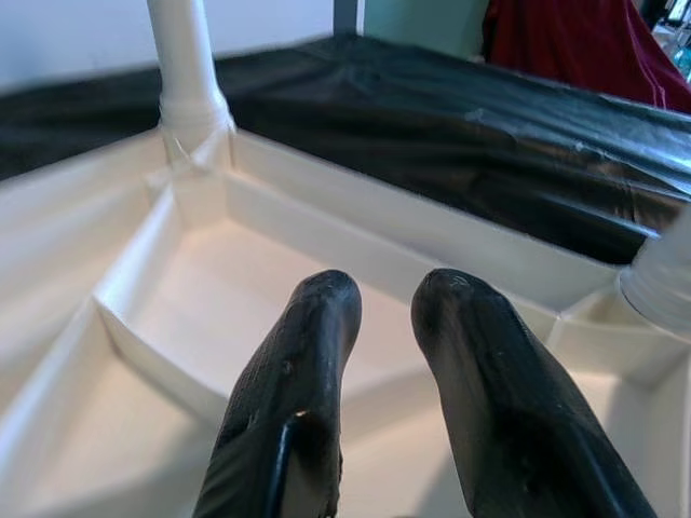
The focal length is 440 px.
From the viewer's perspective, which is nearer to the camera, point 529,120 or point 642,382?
point 642,382

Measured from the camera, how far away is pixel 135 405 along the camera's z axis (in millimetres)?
154

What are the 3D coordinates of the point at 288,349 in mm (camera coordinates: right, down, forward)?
(-10, 14, 68)

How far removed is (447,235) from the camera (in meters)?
0.228

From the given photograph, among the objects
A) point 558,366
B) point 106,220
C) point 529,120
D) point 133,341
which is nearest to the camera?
point 558,366

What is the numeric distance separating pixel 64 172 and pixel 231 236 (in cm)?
10.5

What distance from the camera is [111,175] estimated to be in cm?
25.9

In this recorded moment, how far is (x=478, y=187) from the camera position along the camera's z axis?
315 millimetres

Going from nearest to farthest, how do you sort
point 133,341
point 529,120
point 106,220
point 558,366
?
1. point 558,366
2. point 133,341
3. point 106,220
4. point 529,120

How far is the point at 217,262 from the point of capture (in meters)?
0.226

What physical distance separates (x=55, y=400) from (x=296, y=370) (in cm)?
12.7

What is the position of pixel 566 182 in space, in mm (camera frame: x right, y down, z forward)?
(161, -58, 327)

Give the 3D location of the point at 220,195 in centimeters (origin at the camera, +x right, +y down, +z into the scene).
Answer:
(-7.8, -3.7, 25.5)

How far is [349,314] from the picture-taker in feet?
0.269

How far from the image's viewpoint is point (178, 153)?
279 millimetres

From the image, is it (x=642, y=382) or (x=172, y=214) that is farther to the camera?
(x=172, y=214)

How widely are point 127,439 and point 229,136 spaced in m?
0.197

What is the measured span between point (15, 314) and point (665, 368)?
266mm

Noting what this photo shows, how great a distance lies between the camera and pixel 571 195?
0.314m

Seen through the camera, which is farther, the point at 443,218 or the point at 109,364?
the point at 443,218

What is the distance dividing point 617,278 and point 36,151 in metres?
0.365

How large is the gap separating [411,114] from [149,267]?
26.0cm

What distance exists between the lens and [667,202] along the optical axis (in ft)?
1.038
